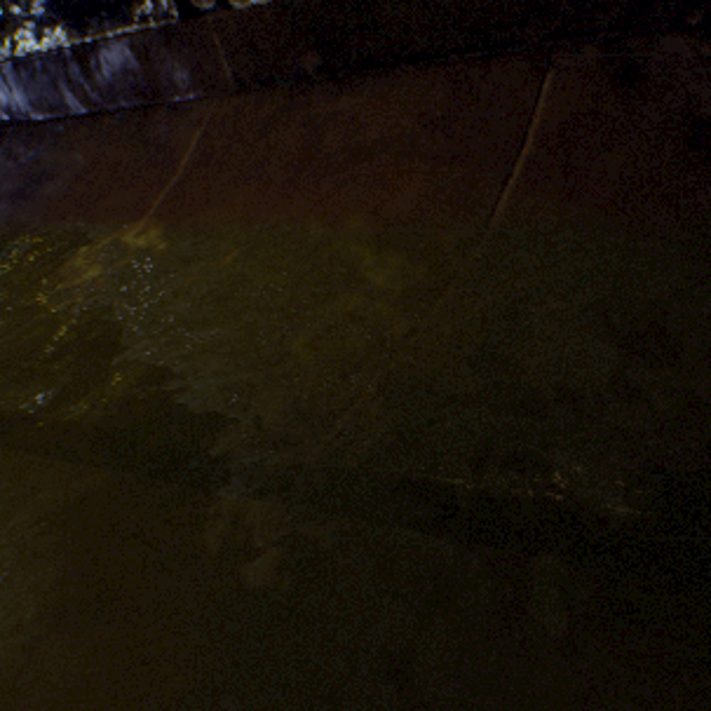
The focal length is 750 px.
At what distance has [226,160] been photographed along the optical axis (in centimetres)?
251

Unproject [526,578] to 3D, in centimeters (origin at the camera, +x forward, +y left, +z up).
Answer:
(105, -25, -33)

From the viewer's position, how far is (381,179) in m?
2.05

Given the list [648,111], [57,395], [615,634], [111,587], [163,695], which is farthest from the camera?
[57,395]

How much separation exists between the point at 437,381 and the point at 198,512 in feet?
1.69

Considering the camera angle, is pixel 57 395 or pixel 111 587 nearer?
pixel 111 587

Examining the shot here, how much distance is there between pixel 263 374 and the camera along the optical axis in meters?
1.58

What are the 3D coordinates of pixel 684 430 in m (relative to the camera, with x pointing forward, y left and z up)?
(1.01, -0.47, -0.11)

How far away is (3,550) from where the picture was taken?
1.56m

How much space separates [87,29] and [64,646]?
8.65 feet

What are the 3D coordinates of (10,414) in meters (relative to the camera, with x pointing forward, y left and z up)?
(1.82, 0.73, -0.14)

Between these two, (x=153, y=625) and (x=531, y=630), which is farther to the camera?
(x=153, y=625)

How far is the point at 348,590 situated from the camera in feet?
3.79

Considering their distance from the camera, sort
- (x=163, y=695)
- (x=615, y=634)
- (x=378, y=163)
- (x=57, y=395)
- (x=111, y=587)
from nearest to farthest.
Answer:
(x=615, y=634) < (x=163, y=695) < (x=111, y=587) < (x=57, y=395) < (x=378, y=163)

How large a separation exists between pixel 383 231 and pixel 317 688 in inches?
46.2

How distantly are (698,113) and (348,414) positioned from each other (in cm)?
103

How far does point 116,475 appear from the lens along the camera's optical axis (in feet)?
5.53

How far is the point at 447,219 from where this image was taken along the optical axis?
71.2 inches

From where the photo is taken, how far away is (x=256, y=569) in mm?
1269

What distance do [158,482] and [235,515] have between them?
0.85ft

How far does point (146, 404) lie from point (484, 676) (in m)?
0.96

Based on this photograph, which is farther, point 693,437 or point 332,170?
point 332,170

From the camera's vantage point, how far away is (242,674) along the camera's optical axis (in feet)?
3.54
